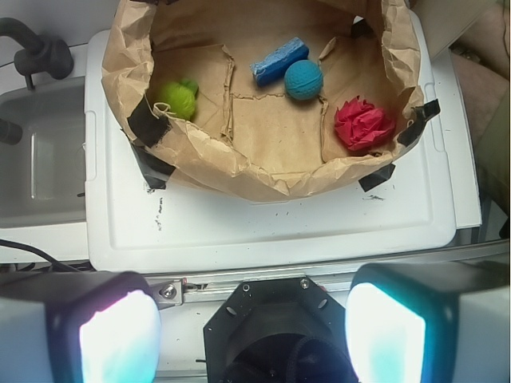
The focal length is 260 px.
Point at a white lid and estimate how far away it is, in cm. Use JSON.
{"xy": [263, 227], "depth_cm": 28.9}
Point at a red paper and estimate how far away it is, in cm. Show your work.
Pixel: (363, 124)
Edge pixels: (342, 106), (381, 145)
Size in the image = sqrt((381 - 342)**2 + (145 - 106)**2) = 55 px
Real size ~ 5.5 cm
Depth = focal length * real size / size in the image = 260 * 5.5 / 55 = 26.0 cm
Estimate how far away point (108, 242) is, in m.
0.289
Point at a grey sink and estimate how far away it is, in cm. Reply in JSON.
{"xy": [41, 152], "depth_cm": 32.5}
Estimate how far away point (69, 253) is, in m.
0.302
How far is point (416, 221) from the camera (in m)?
0.288
